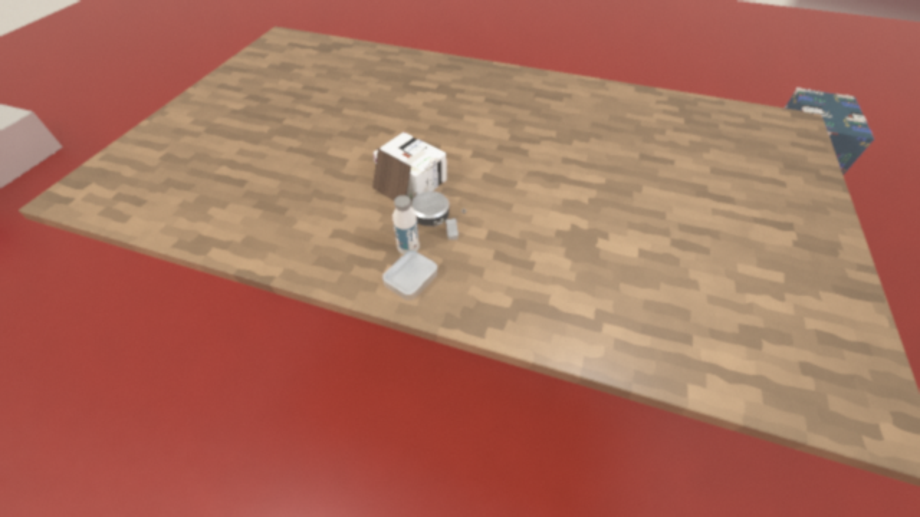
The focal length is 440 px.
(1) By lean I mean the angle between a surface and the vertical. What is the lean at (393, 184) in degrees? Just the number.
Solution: 21
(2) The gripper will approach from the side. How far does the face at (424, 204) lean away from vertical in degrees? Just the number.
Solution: 90
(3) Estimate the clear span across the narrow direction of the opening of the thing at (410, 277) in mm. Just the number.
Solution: 67
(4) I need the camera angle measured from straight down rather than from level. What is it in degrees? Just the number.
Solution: 40
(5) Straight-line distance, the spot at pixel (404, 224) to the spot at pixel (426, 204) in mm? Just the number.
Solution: 131
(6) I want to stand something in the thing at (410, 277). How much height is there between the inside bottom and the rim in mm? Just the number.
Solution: 16
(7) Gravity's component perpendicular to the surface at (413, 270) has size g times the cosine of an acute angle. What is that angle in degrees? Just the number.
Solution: 0
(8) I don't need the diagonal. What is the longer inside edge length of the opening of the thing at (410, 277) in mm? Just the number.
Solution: 84
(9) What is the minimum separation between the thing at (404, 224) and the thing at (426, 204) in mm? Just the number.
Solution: 41
